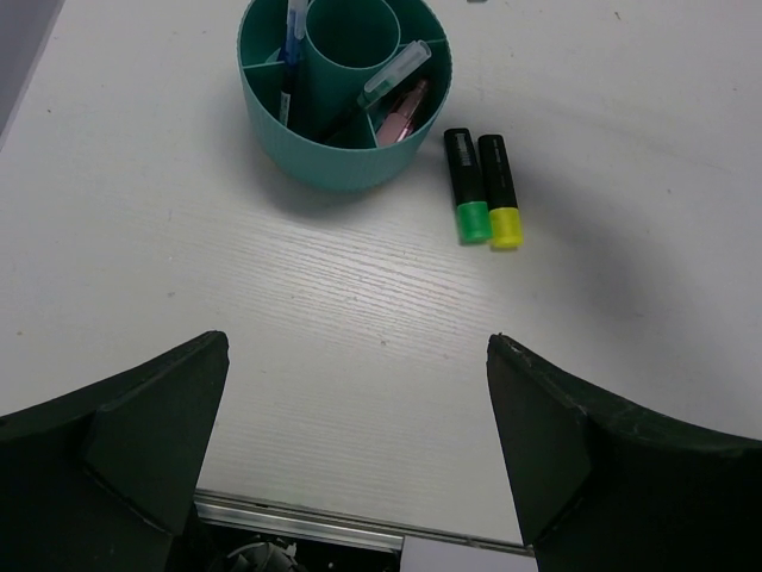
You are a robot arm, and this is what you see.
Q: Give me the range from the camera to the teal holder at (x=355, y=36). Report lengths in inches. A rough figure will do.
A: 13 in.
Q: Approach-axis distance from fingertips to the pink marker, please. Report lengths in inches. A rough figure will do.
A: 10 in.
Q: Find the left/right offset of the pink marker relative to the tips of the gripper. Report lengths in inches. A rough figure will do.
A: Right by 1 in.
